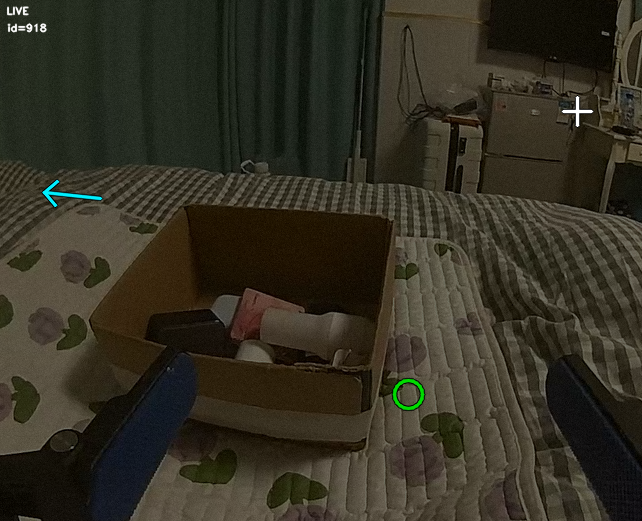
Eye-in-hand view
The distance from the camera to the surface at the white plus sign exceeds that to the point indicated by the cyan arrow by 132.8 cm.
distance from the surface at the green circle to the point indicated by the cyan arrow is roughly 57.2 cm
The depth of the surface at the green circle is 34.4 cm.
